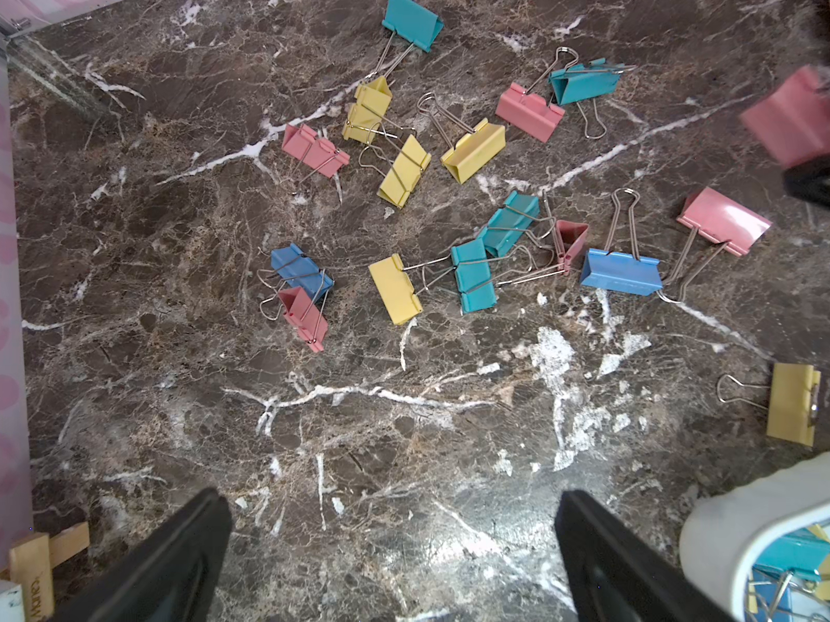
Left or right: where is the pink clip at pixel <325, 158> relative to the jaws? left
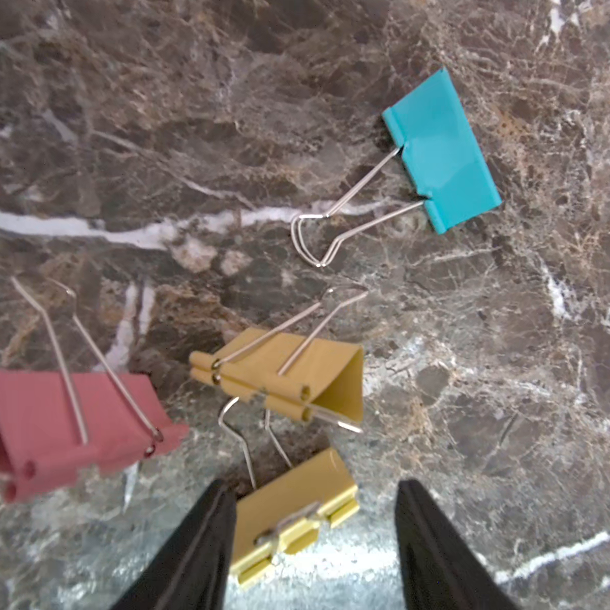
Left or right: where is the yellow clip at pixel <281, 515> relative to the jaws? left
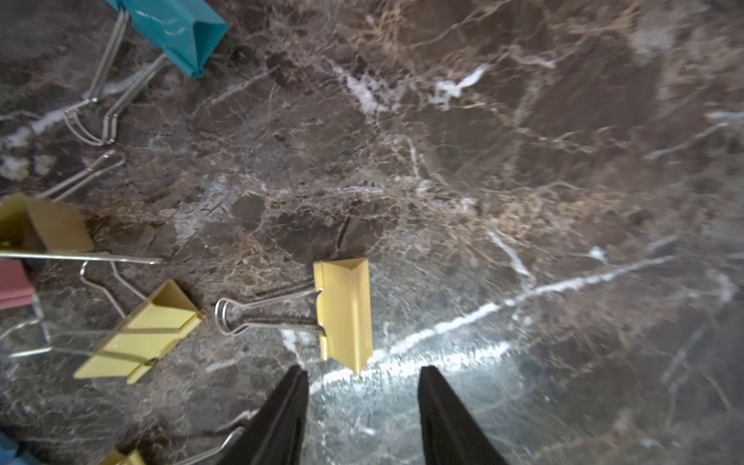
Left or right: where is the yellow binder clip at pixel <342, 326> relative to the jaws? left
